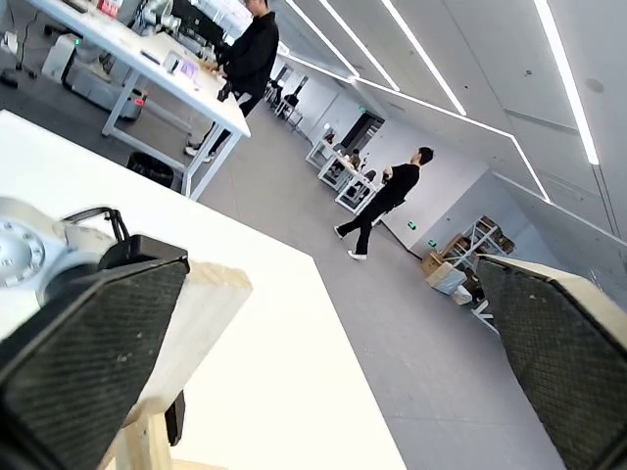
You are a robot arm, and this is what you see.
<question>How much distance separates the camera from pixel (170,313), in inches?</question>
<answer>About 3.3 inches</answer>
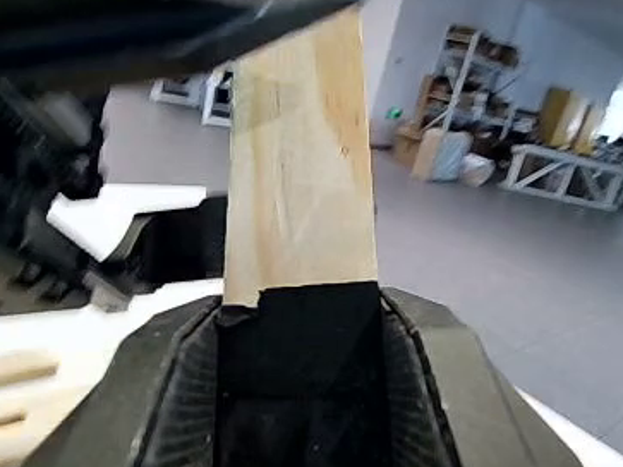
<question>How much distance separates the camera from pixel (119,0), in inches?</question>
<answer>About 3.2 inches</answer>
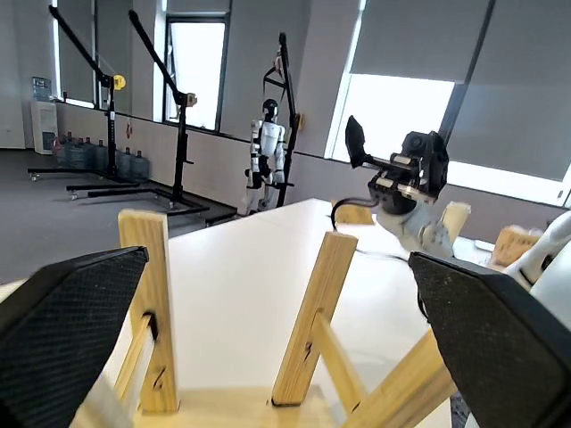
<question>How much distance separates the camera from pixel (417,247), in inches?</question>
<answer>About 15.5 inches</answer>
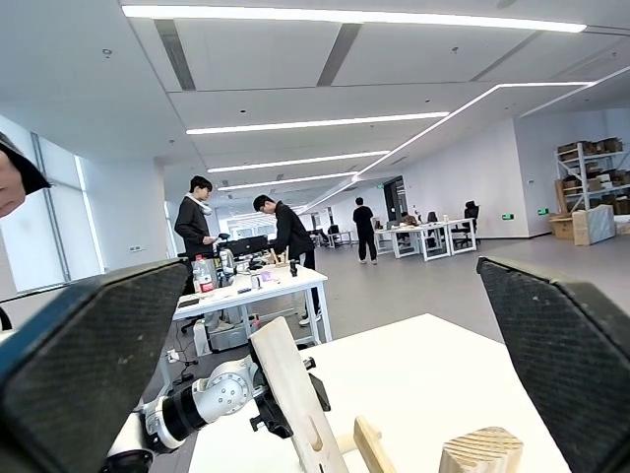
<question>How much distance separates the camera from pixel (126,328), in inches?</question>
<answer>About 2.6 inches</answer>
